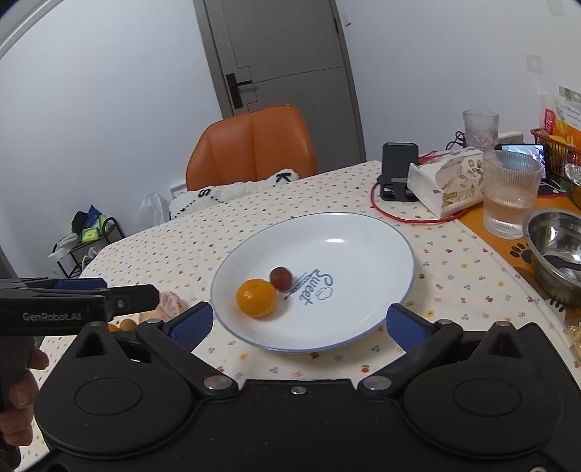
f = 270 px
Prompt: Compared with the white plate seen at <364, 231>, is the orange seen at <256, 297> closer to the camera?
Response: Yes

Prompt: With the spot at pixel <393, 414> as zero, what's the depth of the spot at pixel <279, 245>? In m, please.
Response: 0.300 m

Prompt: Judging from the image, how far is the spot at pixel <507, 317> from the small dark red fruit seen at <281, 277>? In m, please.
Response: 0.236 m

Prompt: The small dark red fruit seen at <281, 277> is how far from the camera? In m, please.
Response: 0.287 m

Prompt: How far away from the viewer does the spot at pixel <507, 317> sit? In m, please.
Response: 0.190 m

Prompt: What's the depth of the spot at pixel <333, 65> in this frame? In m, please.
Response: 1.522 m

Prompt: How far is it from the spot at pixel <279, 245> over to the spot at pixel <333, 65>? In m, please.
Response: 1.672 m

